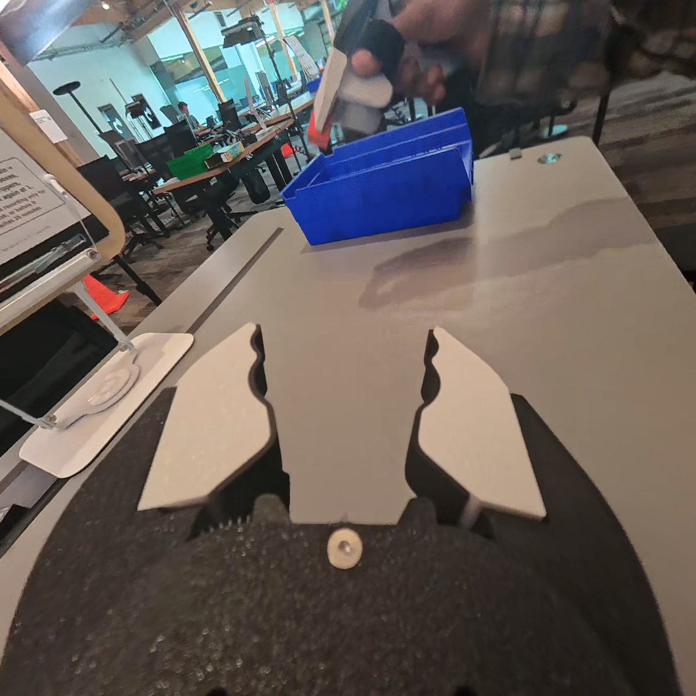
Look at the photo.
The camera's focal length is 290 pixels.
The depth at the surface at (x=88, y=17) is 4.9 m.
The z-distance from the camera to the surface at (x=73, y=124) is 4.8 m.
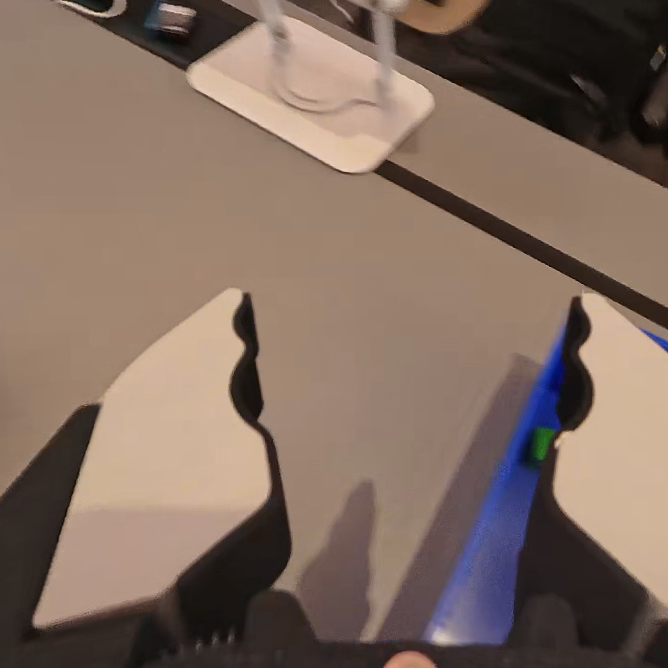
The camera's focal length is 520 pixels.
The depth at the surface at (x=553, y=57) is 1.2 m.
The z-distance from the camera to the surface at (x=404, y=509) is 0.4 m.
